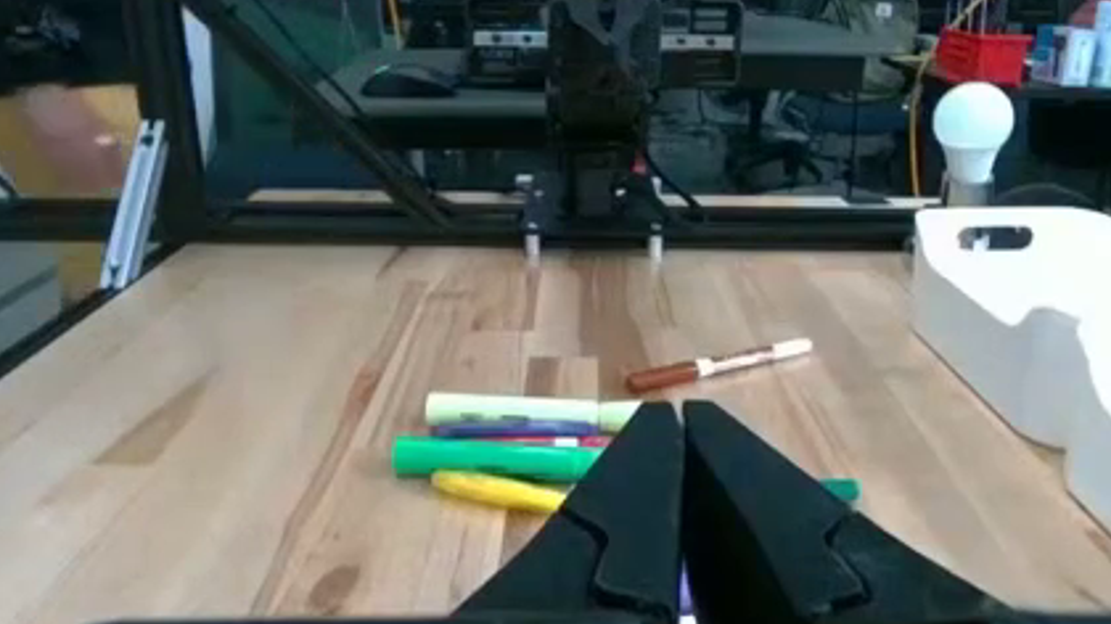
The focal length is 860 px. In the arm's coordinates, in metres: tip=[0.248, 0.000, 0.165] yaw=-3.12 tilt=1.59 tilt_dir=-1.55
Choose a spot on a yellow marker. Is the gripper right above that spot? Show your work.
Yellow marker: pixel (495, 490)
Going straight down, the gripper lands: below the image
Error right in the image ≈ -0.060 m
Error up in the image ≈ 0.246 m
Image right, in the arm's axes = (cos(yaw), sin(yaw)) = (cos(-3.12), sin(-3.12)) = (-1.000, -0.022)
Image up, in the arm's axes = (-sin(yaw), cos(yaw)) = (0.022, -1.000)
Move = error right · image right + error up · image up = -0.060 · (-1.000, -0.022) + 0.246 · (0.022, -1.000) = (0.065, -0.245) m
Goal = tip + move = (0.248, 0.000) + (0.065, -0.245) = (0.313, -0.245) m
Distance to move = √(0.065² + (-0.245)²) = 0.253 m
Lined up (within 0.02 m)? 0.253 ≥ 0.02, so no
